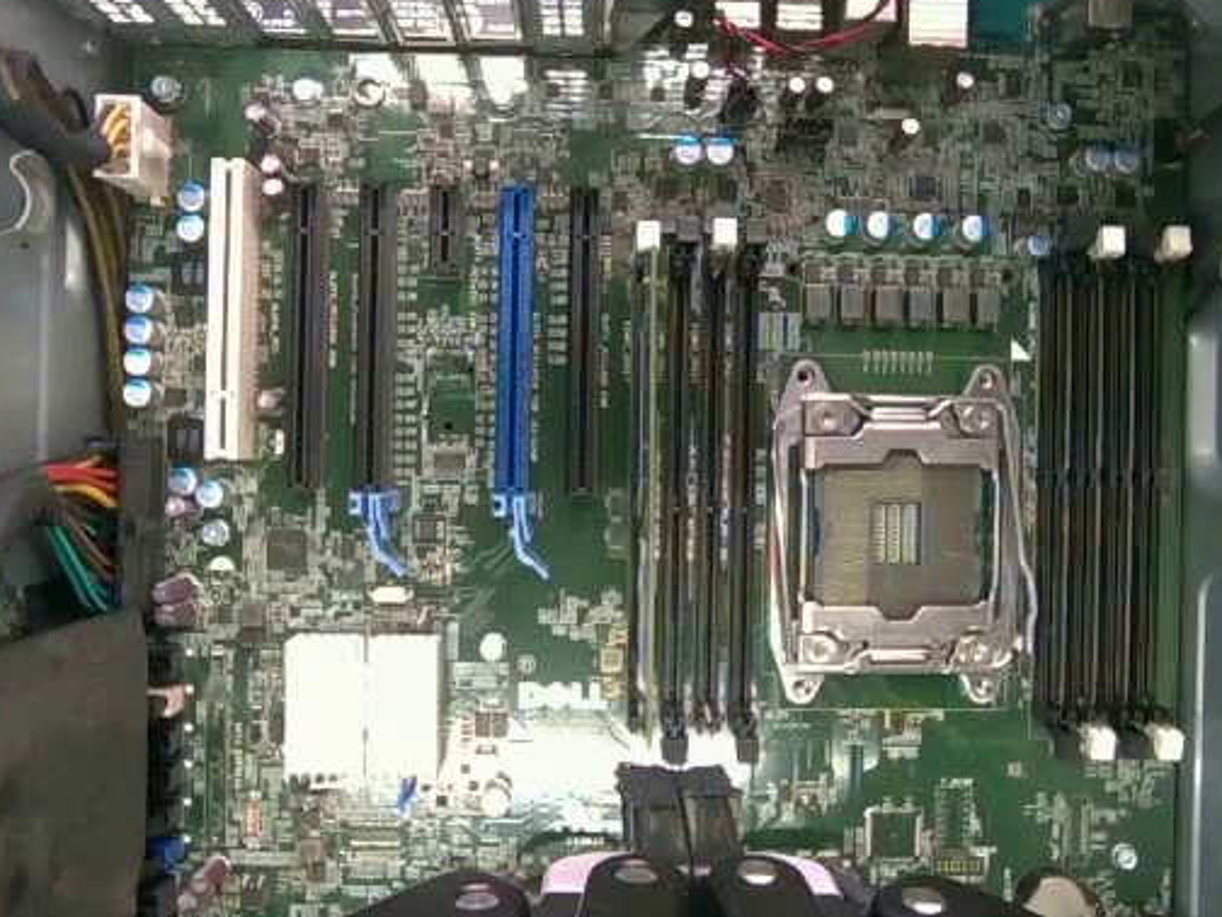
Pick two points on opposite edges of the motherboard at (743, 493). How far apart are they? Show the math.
Actual span ≈ 30.2 cm
Edges: (169, 511), (1177, 480)
Span in pixels = sqrt((1177 - 169)^2 + (511 - 480)^2) = 1008 px
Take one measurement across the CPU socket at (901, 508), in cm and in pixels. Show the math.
Actual span ≈ 8.3 cm
Edges: (901, 396), (901, 673)
Span in pixels = 673 - 396 = 277 px
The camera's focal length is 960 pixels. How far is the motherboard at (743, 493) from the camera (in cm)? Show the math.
Depth = focal length * actual span / span in pixels = 960 * 30.2 / 1008 = 28.8 cm
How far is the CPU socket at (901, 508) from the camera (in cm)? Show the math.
Depth = focal length * actual span / span in pixels = 960 * 8.3 / 277 = 28.8 cm
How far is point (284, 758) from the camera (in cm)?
27.6
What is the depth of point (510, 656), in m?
0.29
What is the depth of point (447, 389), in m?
0.29
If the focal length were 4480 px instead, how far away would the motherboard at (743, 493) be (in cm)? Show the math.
Depth = focal length * actual span / span in pixels = 4480 * 30.2 / 1008 = 134.2 cm
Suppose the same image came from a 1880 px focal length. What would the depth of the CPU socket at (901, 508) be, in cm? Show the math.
Depth = focal length * actual span / span in pixels = 1880 * 8.3 / 277 = 56.3 cm
